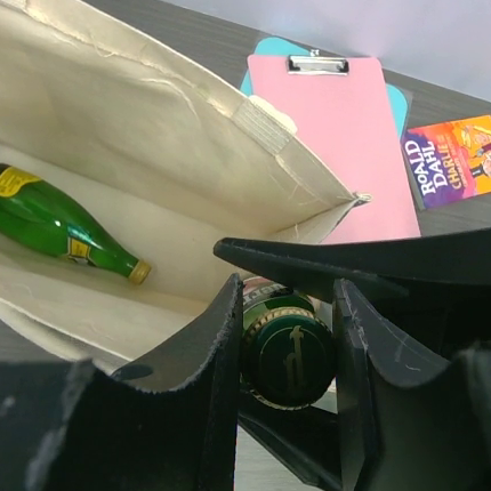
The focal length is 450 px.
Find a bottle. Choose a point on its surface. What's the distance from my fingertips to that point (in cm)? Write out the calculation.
Where the fingertips would meet: pixel (294, 283), depth ≈ 14.9 cm
Bottle: pixel (13, 200), depth ≈ 43.9 cm
Forward = object depth - fingertip depth = 43.9 - 14.9 = 29.0 cm
Right of the fingertips ≈ -28.6 cm
Down from the fingertips ≈ -4.6 cm
Total distance = √(forward² + right² + down²) = √(29.0² + (-28.6)² + (-4.6)²) = 41.0 cm
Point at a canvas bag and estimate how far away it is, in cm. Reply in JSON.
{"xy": [56, 91], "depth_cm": 37.7}
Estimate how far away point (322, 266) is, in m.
0.161
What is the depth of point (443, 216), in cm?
69.6
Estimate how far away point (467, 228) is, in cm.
70.5
